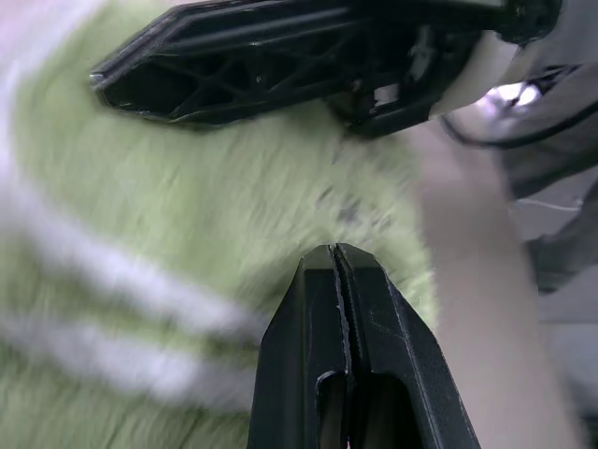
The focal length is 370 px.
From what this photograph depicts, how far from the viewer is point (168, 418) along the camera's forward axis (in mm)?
78

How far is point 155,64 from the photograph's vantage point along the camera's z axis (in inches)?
3.36

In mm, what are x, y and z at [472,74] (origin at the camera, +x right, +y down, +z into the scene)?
(52, -46, 110)

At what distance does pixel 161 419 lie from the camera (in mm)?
78

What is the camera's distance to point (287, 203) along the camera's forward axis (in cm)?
10.6

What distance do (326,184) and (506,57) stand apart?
64 millimetres

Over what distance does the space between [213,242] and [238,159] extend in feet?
0.089

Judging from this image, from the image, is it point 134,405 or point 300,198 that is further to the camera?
point 300,198

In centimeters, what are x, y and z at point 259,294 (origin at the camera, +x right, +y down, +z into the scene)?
(-1.0, 1.6, 8.9)

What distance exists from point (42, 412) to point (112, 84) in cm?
7.2

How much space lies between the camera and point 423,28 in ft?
0.321

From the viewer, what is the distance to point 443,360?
0.064m

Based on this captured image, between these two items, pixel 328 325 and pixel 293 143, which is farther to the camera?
pixel 293 143

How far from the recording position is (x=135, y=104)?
89mm

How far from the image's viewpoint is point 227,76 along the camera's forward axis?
9.2 cm

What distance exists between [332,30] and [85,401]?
4.03 inches

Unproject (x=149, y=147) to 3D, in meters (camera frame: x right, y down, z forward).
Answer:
(-0.038, -0.020, 0.092)

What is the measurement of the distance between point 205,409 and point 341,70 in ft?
0.304

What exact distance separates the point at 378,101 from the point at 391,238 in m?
0.045

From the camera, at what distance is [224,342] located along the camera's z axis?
0.082m

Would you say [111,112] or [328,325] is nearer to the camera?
[328,325]
